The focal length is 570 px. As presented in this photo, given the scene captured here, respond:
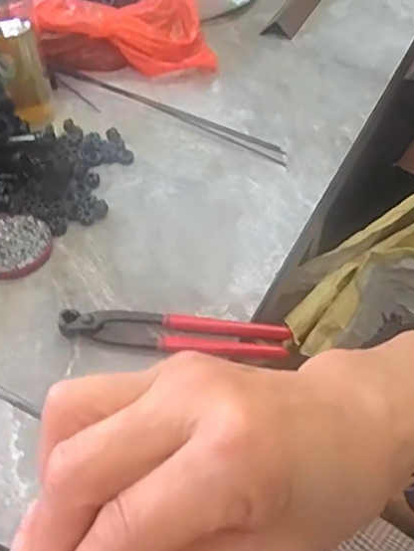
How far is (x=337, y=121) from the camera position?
0.741 metres

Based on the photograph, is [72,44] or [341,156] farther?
[72,44]

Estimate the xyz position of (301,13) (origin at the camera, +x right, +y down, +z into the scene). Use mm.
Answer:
(142, -401, 890)

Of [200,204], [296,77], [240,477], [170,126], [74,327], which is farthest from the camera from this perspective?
[296,77]

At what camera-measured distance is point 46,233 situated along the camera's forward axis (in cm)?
57.9

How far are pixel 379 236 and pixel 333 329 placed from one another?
0.152 metres

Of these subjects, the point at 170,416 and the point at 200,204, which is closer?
the point at 170,416

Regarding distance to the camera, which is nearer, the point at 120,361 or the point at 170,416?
the point at 170,416

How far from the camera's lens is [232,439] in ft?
0.522

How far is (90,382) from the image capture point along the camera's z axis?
186mm

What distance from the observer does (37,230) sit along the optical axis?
22.90 inches

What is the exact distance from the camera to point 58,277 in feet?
1.811

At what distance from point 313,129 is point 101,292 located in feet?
1.142

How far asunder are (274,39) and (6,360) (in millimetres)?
639

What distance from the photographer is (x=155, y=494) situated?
0.519 ft

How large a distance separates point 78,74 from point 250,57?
26.0 centimetres

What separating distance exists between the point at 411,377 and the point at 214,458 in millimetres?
120

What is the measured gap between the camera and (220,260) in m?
0.569

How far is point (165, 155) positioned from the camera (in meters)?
0.685

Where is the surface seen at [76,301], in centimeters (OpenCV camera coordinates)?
(-12.5, 2.5, 53.4)

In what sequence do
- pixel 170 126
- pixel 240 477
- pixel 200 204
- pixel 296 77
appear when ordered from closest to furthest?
pixel 240 477 → pixel 200 204 → pixel 170 126 → pixel 296 77

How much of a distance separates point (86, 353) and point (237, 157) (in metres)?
0.309

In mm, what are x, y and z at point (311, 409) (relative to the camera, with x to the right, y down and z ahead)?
(34, 44, 190)
